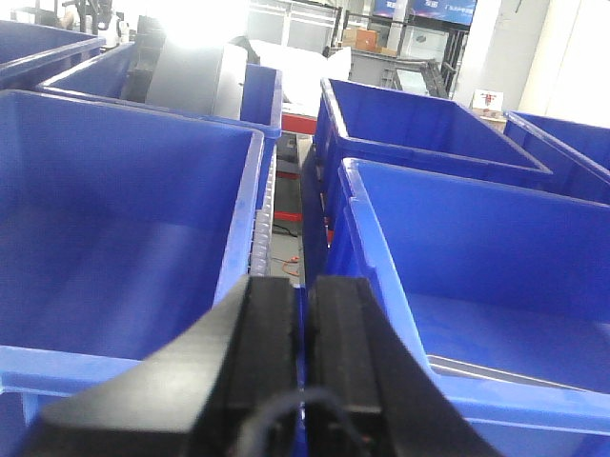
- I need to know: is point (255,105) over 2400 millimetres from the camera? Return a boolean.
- false
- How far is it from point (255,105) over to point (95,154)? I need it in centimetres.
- approx. 47.3 centimetres
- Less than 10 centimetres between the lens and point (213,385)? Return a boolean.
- true
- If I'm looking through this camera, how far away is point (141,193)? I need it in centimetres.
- approx. 67.6 centimetres
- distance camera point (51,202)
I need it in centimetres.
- approx. 67.1 centimetres
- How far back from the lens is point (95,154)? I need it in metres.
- approx. 0.651 metres
